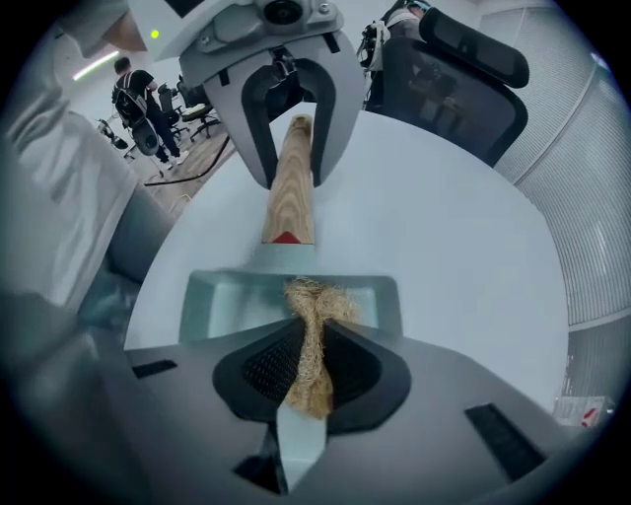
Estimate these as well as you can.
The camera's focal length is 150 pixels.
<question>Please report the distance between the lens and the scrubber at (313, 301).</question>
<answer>About 111 mm</answer>
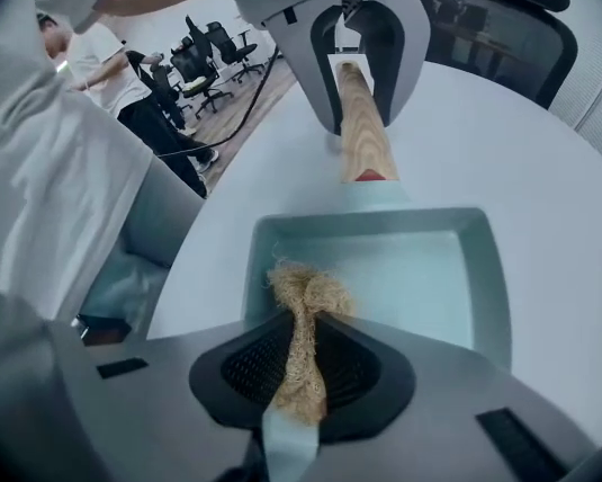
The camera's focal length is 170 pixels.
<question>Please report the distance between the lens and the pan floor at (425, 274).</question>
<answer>About 107 mm</answer>
